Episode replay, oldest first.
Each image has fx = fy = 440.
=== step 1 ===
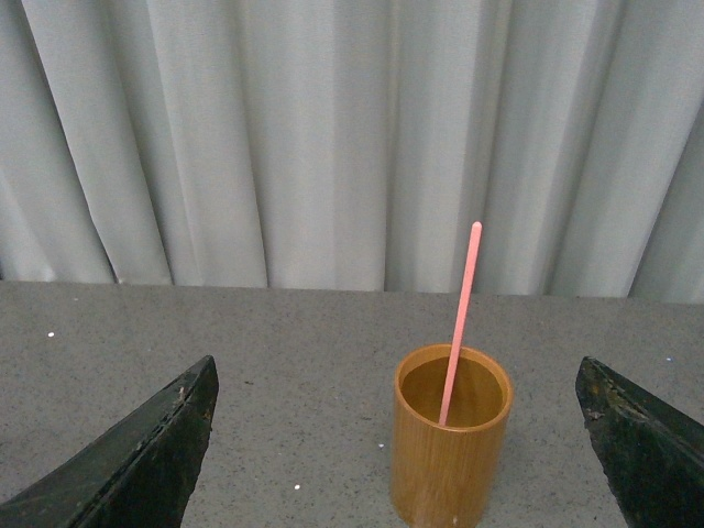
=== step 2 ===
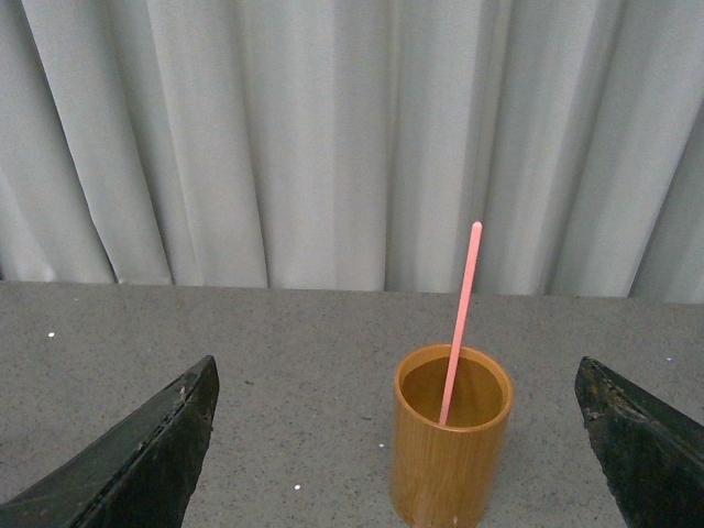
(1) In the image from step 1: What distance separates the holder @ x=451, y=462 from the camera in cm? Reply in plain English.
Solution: The z-distance from the camera to the holder @ x=451, y=462 is 28.4 centimetres.
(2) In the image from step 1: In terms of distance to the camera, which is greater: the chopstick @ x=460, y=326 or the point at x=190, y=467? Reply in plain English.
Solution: Looking at the chopstick @ x=460, y=326 and the point at x=190, y=467, the one further back is the chopstick @ x=460, y=326.
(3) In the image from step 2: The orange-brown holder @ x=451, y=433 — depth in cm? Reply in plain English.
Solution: The camera sees the orange-brown holder @ x=451, y=433 at a depth of 27.1 centimetres.
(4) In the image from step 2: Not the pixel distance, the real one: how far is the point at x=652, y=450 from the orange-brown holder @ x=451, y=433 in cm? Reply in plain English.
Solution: Taking depth into account, the point at x=652, y=450 and the orange-brown holder @ x=451, y=433 are 20.6 centimetres apart.
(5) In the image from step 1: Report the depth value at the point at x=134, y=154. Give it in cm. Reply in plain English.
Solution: The z-distance from the camera to the point at x=134, y=154 is 54.9 centimetres.
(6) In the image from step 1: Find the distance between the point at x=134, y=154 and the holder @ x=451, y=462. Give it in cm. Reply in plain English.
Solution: The distance separating the point at x=134, y=154 and the holder @ x=451, y=462 is roughly 50.9 centimetres.
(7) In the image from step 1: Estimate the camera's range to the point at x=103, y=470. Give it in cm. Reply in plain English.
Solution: As far as I can tell, the point at x=103, y=470 is 6.5 centimetres from the camera.
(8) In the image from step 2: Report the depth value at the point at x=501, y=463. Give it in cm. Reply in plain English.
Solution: Measured from the camera, the point at x=501, y=463 is 39.2 centimetres away.
